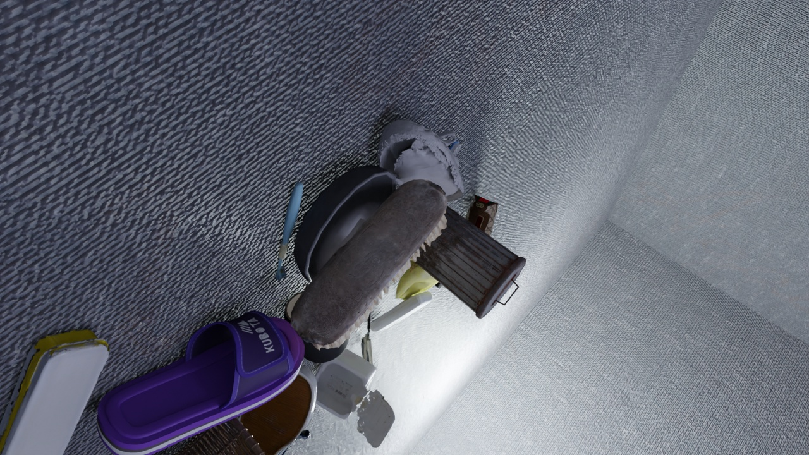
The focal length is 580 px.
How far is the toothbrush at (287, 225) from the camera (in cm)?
71.7
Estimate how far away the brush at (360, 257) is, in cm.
76.1
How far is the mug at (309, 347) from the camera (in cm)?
86.2
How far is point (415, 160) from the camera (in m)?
0.81
